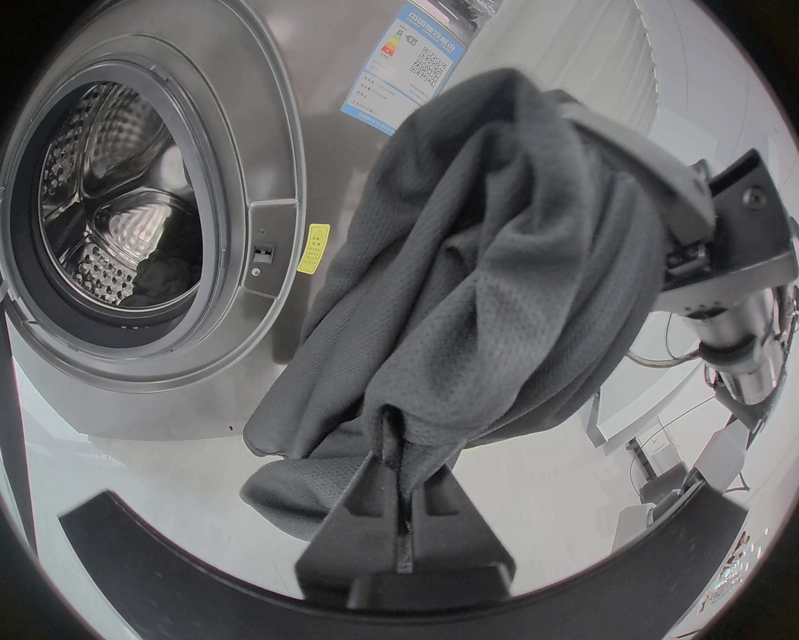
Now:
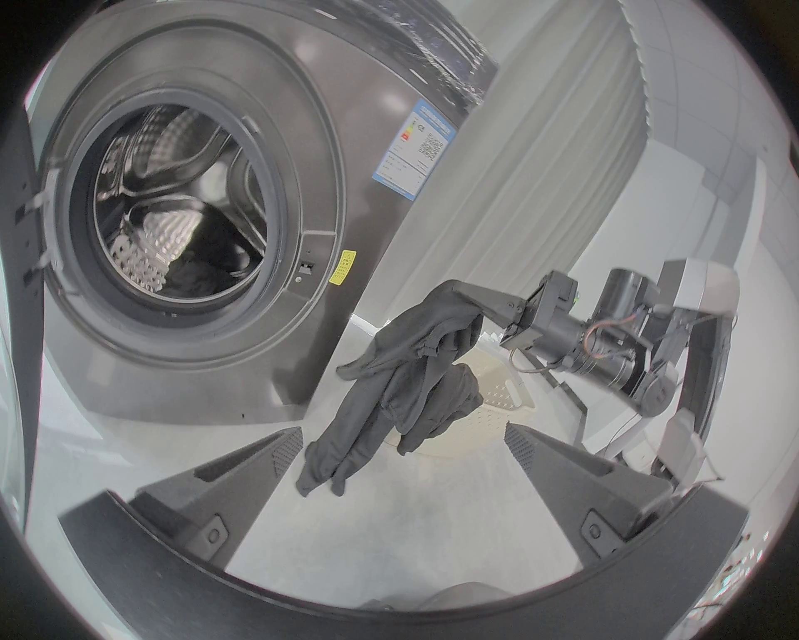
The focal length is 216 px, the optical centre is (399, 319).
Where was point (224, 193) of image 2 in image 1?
[185, 178]
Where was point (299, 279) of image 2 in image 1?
[256, 271]
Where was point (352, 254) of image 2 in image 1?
[324, 228]
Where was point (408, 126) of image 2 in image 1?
[392, 37]
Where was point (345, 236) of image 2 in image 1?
[309, 203]
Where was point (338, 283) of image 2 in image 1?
[311, 271]
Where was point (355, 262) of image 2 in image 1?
[330, 240]
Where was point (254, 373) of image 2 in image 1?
[230, 387]
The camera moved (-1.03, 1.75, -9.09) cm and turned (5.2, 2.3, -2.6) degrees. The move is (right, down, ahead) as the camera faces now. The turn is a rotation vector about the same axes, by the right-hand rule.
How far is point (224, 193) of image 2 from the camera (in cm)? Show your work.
Same point in image 1: (185, 178)
Lens distortion: too large to triangulate
Estimated depth ≈ 34.6 cm
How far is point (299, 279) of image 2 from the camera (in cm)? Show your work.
Same point in image 1: (256, 271)
Lens distortion: too large to triangulate
Estimated depth ≈ 27.6 cm
